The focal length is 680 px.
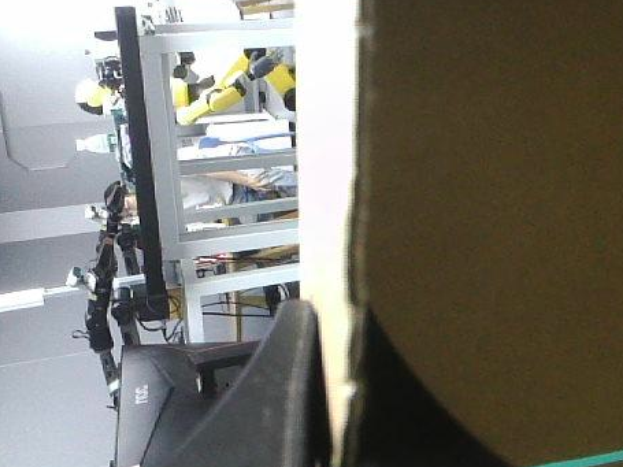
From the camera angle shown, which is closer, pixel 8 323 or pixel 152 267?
pixel 152 267

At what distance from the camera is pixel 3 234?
532.0 centimetres

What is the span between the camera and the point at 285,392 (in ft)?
0.285

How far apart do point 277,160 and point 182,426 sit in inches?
54.34

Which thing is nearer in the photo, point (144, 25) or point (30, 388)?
point (144, 25)

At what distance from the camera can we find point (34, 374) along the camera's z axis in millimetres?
4156

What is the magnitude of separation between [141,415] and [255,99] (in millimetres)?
2279

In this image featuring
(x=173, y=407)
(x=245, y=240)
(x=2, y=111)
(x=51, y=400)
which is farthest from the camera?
(x=2, y=111)

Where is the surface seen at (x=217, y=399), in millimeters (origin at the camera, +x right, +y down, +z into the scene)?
(-211, 369, 1569)

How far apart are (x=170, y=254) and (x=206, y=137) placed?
1691 mm

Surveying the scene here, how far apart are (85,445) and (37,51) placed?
284.9 centimetres

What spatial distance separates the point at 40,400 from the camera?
12.986 feet

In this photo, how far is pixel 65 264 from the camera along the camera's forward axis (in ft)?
16.601

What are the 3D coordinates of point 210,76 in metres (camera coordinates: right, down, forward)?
(-0.499, -0.776, 3.283)

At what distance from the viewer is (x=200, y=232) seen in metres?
2.020

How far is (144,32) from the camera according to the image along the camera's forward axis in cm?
161.9

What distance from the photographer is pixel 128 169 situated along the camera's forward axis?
6.140ft

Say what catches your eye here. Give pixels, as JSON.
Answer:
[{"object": "board", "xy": [545, 148]}]
